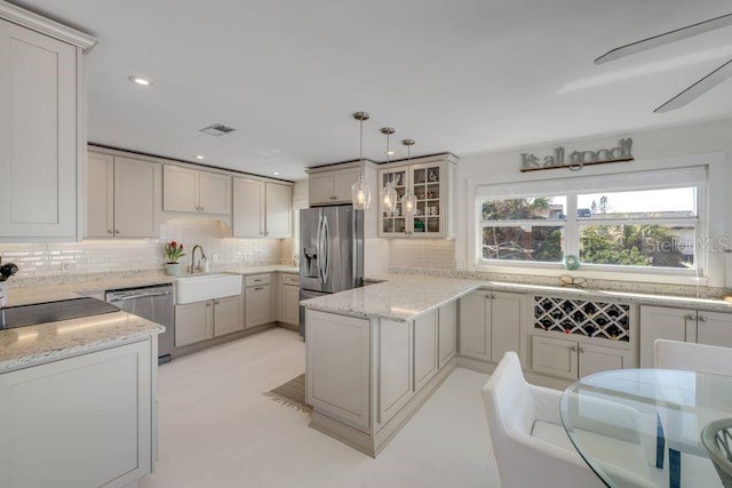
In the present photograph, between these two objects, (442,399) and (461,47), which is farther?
(442,399)

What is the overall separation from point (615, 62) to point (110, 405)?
10.7ft

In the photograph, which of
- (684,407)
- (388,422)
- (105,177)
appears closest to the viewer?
(684,407)

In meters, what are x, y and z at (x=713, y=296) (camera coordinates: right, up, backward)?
(3.00, -0.45, -2.78)

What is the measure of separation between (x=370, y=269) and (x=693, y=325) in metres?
3.02

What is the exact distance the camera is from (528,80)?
6.70 feet

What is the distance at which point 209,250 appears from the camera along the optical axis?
15.7ft

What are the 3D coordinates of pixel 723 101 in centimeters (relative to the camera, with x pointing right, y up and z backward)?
(263, 105, -237)

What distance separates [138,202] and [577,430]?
4439 millimetres

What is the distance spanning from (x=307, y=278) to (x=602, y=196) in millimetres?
3540

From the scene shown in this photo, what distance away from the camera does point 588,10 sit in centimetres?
142

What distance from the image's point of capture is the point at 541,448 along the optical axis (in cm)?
112

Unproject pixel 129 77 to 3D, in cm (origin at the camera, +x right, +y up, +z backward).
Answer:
(-147, 104, -201)

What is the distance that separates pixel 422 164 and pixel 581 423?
3.15m

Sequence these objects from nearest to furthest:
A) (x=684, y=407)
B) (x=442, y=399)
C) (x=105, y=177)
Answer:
1. (x=684, y=407)
2. (x=442, y=399)
3. (x=105, y=177)

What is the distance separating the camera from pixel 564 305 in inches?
121

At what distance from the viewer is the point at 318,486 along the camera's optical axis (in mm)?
1861

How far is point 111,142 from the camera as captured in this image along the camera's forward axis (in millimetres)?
3375

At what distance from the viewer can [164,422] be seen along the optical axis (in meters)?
2.47

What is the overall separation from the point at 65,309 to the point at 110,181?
6.49ft

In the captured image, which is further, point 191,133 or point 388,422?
point 191,133

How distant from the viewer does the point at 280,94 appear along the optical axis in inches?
88.4

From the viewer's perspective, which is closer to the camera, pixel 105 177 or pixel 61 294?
pixel 61 294
